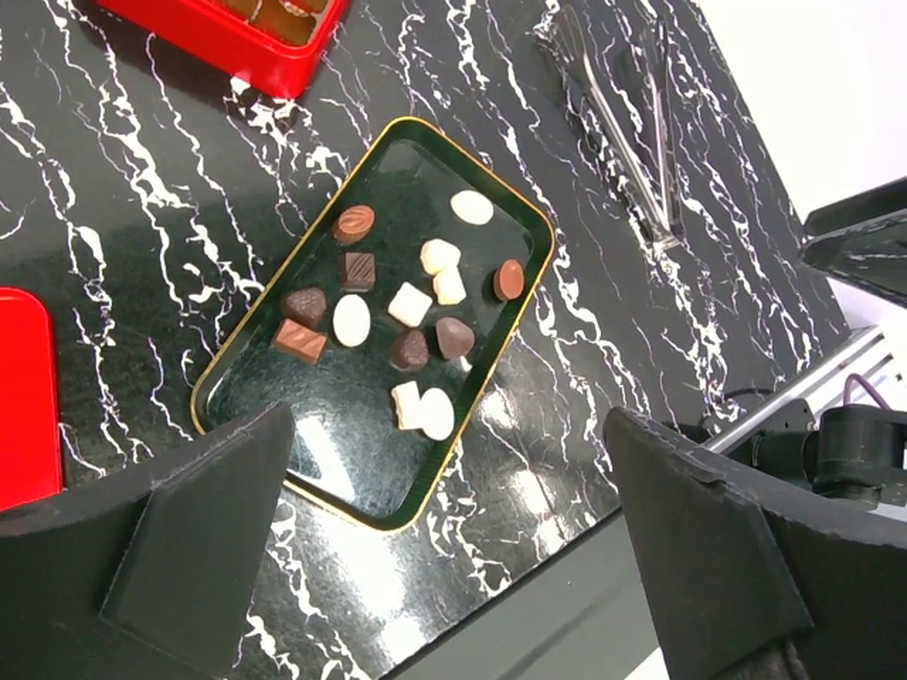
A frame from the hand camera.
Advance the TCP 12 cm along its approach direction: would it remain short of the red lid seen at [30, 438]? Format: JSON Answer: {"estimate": false}
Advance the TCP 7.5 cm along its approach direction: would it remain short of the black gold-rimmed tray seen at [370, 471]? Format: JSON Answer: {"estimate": true}
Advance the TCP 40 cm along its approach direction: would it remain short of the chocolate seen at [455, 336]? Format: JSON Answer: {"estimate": false}
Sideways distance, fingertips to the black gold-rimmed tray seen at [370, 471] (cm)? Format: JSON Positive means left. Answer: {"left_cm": 6.3}
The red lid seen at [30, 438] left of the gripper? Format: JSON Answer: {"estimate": true}
